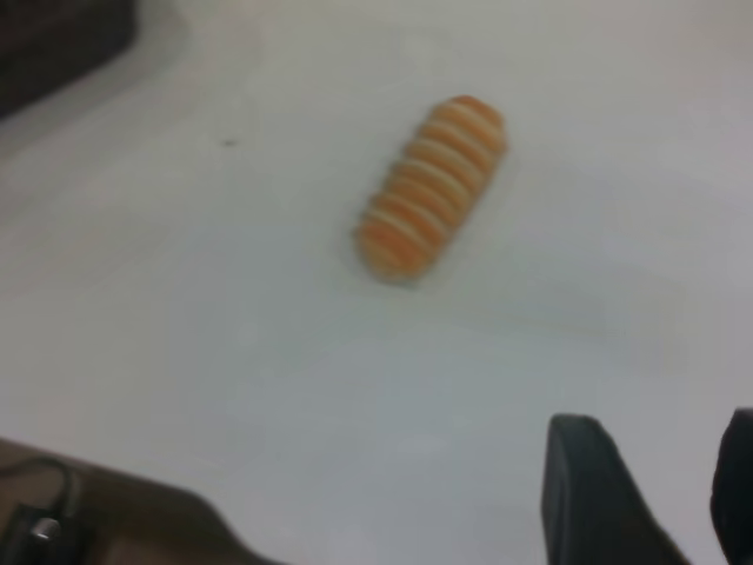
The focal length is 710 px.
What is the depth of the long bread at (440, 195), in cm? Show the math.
True size ≈ 6.0 cm
Endpoints: (393, 165), (469, 214)
Size in the image = sqrt((469 - 393)^2 + (214 - 165)^2) = 90 px
Distance = focal length * true size / size in the image = 710 * 6.0 / 90 = 47.3 cm
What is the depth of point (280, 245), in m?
0.494
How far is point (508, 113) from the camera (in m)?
0.535
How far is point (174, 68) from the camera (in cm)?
55.7
